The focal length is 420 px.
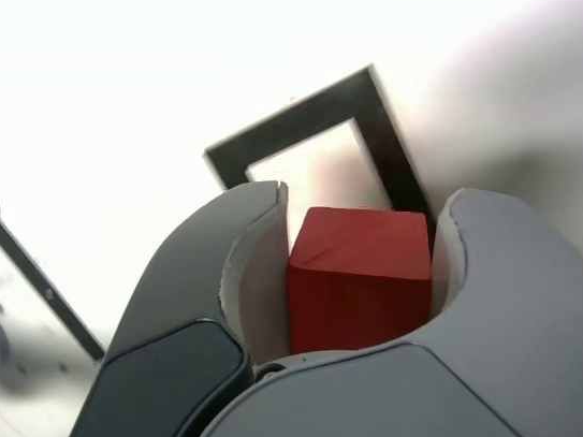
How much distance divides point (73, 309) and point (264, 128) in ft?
0.70

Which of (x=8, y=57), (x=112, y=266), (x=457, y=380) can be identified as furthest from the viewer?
(x=112, y=266)

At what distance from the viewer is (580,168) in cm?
18.3

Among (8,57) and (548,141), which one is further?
(8,57)

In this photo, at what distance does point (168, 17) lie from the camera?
19.9 cm

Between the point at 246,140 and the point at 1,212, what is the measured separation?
0.633 ft

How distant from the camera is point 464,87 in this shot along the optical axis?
0.18 m

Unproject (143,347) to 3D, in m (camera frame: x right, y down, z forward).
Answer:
(-0.026, 0.023, 0.072)

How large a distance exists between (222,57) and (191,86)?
0.02 meters

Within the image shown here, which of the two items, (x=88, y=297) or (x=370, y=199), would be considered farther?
(x=88, y=297)

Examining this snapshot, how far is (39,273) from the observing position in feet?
0.99

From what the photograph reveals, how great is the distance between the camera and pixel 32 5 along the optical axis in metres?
0.21

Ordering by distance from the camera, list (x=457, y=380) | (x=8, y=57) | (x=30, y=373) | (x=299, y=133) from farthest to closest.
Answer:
(x=30, y=373)
(x=8, y=57)
(x=299, y=133)
(x=457, y=380)

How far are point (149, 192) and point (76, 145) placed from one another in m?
0.05

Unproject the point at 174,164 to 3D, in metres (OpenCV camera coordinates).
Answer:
(-0.065, -0.030, 0.234)

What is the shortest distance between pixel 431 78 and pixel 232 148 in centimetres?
10.2

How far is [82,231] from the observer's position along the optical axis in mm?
274

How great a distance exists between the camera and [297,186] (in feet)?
0.72

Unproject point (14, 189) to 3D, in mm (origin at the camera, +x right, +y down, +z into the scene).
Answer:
(-183, -19, 273)

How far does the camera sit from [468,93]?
0.596ft

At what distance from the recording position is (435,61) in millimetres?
179

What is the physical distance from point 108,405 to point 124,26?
197 mm

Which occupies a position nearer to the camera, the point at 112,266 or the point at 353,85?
the point at 353,85
